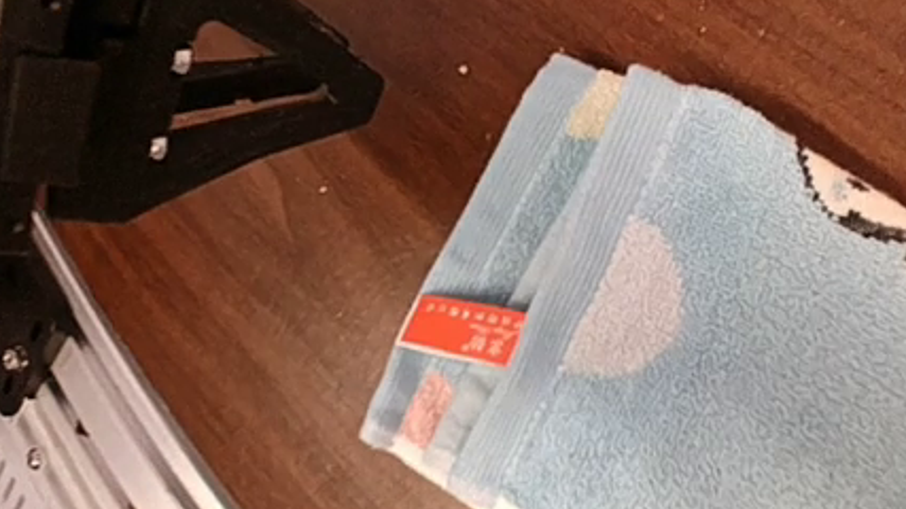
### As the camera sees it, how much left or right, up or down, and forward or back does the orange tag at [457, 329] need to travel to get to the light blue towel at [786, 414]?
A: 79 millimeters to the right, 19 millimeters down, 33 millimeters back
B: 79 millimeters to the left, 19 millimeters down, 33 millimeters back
A

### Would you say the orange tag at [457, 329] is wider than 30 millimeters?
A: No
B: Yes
A

